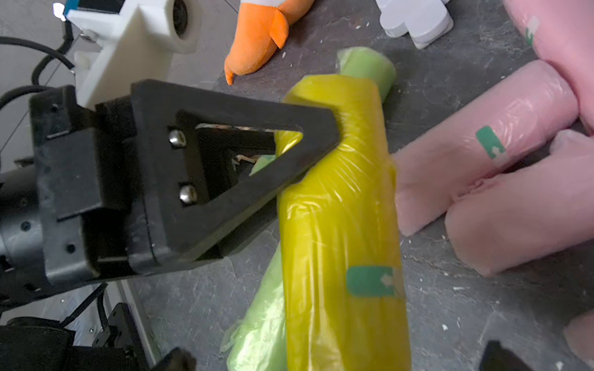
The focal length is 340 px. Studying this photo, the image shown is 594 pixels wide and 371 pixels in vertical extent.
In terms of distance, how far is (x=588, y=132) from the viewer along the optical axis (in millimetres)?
181

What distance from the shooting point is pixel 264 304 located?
278 millimetres

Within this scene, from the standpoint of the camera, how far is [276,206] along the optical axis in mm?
145

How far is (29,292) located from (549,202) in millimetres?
244

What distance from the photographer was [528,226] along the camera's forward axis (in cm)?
16.5

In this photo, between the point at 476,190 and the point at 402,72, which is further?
the point at 402,72

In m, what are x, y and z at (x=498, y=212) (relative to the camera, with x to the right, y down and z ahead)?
(0.117, 0.015, 0.181)

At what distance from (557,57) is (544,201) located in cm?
9.6

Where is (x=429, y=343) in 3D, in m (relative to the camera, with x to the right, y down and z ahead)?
(0.090, 0.100, 0.222)

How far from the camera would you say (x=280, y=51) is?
49.7 cm

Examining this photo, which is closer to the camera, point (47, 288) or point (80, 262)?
point (80, 262)

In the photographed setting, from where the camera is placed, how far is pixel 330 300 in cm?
12.4

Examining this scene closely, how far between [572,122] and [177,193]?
22.5 cm

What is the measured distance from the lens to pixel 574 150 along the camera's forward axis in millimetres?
163

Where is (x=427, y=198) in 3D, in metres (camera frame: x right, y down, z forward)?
(0.087, 0.008, 0.214)

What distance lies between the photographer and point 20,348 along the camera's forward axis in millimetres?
363

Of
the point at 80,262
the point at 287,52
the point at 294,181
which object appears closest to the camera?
the point at 80,262

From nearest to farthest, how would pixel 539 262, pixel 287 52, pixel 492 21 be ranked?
pixel 539 262
pixel 492 21
pixel 287 52

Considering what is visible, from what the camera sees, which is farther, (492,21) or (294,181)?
(492,21)

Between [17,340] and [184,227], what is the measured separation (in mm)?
348

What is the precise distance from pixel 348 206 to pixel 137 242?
0.075 meters

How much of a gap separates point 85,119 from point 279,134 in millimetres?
70

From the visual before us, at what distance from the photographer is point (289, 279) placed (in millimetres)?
135
